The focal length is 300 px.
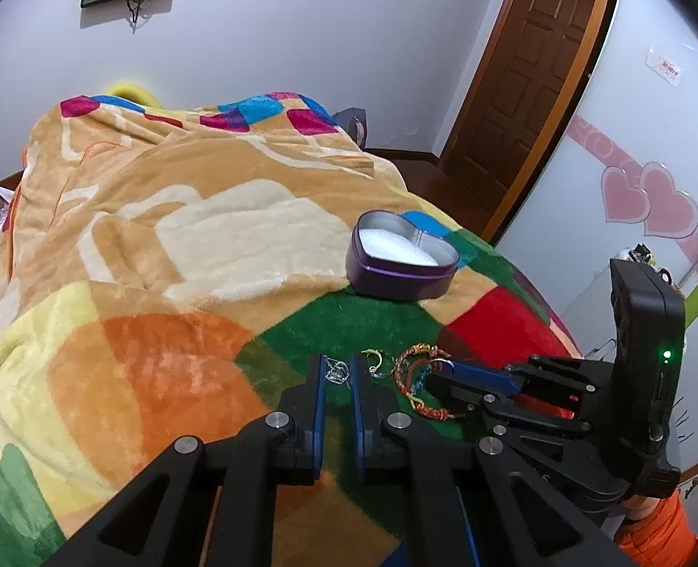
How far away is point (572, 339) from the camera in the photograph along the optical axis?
0.300 metres

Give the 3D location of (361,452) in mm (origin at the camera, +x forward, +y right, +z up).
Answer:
(71, 4, -46)

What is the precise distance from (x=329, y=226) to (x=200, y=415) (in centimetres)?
22.6

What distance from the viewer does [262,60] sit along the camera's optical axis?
3.436 feet

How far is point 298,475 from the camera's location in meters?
0.066

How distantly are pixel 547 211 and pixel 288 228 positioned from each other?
3.699 feet

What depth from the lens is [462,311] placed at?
0.806 feet

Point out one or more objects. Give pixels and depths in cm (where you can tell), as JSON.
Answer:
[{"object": "wooden door", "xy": [528, 88], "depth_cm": 127.9}, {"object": "colourful fleece blanket", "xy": [170, 247], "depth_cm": 22.3}, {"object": "thin silver chain", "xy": [335, 370]}, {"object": "purple heart-shaped tin", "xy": [402, 267], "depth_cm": 22.3}]

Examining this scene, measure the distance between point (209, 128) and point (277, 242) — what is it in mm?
505

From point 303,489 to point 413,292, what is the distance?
0.168 metres

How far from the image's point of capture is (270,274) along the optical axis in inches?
8.99

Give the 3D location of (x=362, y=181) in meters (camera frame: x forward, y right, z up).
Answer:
(0.392, 0.019, 0.140)

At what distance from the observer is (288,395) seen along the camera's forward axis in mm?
93

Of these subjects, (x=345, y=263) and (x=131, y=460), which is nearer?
(x=131, y=460)

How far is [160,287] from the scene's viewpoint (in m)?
0.196

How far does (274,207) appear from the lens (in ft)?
0.996

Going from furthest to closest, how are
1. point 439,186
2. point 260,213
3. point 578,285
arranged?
1. point 439,186
2. point 578,285
3. point 260,213

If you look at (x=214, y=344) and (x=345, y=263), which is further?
(x=345, y=263)
